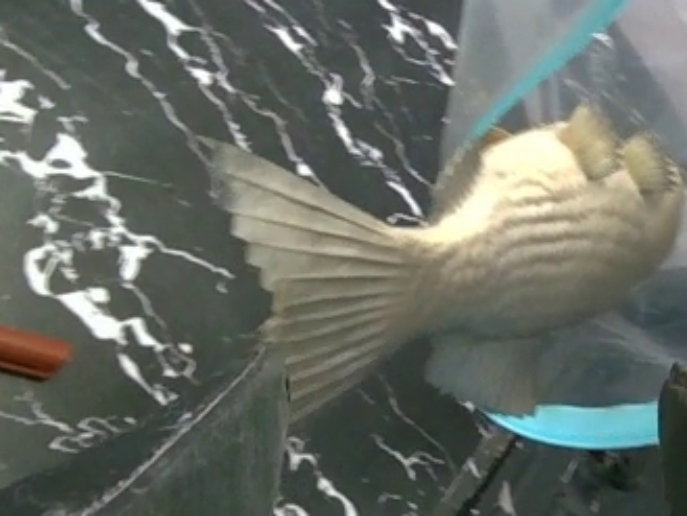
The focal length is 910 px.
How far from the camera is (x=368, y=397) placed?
1.499ft

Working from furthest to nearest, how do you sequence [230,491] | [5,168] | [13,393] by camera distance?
[5,168], [13,393], [230,491]

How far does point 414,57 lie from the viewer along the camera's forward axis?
0.57 metres

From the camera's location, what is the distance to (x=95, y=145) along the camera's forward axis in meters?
0.42

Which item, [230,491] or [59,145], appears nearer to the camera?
[230,491]

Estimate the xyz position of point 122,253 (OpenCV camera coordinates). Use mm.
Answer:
(-93, -2, 408)

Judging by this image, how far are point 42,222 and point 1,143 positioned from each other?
0.04 m

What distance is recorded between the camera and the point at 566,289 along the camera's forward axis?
208 mm

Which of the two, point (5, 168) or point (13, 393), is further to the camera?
point (5, 168)

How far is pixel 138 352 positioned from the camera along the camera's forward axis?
1.301 ft

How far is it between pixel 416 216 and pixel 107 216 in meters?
0.18

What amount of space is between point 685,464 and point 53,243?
0.32 m

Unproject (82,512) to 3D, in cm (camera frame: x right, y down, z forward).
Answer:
(-2.3, 2.3, 8.6)

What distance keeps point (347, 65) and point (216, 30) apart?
0.08m

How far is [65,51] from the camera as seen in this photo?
426 millimetres

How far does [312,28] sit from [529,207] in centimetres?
35.0

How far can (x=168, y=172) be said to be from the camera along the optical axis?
0.43m

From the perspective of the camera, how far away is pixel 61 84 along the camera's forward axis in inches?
16.53

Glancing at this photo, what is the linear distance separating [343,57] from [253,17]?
2.30 inches

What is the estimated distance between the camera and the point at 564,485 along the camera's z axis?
515 millimetres

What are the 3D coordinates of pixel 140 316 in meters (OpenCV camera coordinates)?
(-0.084, 0.025, 0.403)

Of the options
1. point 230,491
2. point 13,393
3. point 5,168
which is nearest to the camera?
point 230,491
